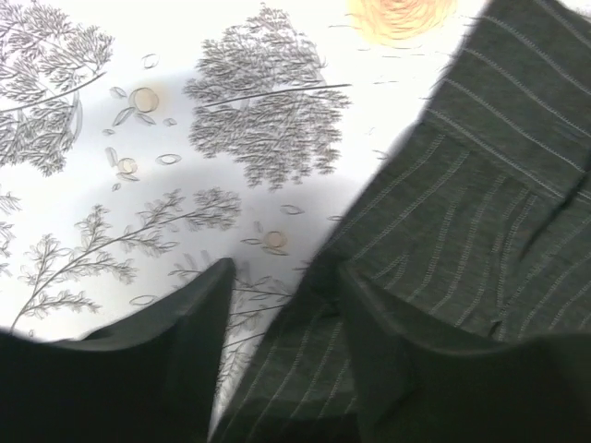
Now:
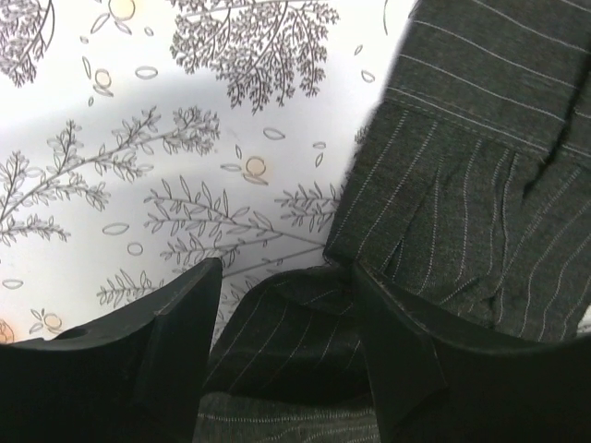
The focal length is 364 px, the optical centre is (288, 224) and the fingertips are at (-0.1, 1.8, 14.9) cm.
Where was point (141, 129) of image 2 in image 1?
[165, 210]
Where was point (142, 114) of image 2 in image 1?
[165, 197]
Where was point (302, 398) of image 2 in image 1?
out of view
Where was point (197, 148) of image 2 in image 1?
[220, 224]
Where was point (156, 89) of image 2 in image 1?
[178, 173]
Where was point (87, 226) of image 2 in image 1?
[115, 298]
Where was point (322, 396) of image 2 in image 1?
out of view
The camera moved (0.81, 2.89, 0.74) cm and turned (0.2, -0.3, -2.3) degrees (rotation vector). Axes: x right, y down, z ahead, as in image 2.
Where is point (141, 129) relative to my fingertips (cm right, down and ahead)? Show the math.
Same point in image 1: (165, 210)
Lens distortion: small
With the camera's turn undone = (165, 210) rotated by (-0.2, 0.3, 2.3) degrees = (168, 206)
Shift in y = 206 - 129 = 77 px
Pixels from centre = 206 - 224 = -18 px
Depth = (focal length * move down - pixels from centre * move ahead) / shift = (364 * 2.89 - (-18) * 0.74) / 77 = (1051.96 - (-13.32)) / 77 = 1065.28 / 77 = 13.8 cm
Right of the camera = (x - centre x) * depth / focal length = (141 - 288) * 13.8 / 364 = -5.6 cm
Down from the camera = (y - centre y) * depth / focal length = (129 - 224) * 13.8 / 364 = -3.6 cm
Offset = (right, down, depth) - fingertips = (-5.6, -3.6, 13.8) - (-0.1, 1.8, 14.9) = (-5.5, -5.4, -1.1) cm
Between the fingers? no
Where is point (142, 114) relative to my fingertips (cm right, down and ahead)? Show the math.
Same point in image 1: (165, 197)
Lens distortion: small
With the camera's turn undone = (165, 197) rotated by (-0.2, 0.3, 2.3) degrees = (168, 193)
Shift in y = 193 - 114 = 79 px
Pixels from centre = 193 - 224 = -31 px
Depth = (focal length * move down - pixels from centre * move ahead) / shift = (364 * 2.89 - (-31) * 0.74) / 79 = (1051.96 - (-22.94)) / 79 = 1074.9 / 79 = 13.6 cm
Right of the camera = (x - centre x) * depth / focal length = (142 - 288) * 13.6 / 364 = -5.5 cm
Down from the camera = (y - centre y) * depth / focal length = (114 - 224) * 13.6 / 364 = -4.1 cm
Offset = (right, down, depth) - fingertips = (-5.5, -4.1, 13.6) - (-0.1, 1.8, 14.9) = (-5.4, -5.9, -1.3) cm
Between the fingers? no
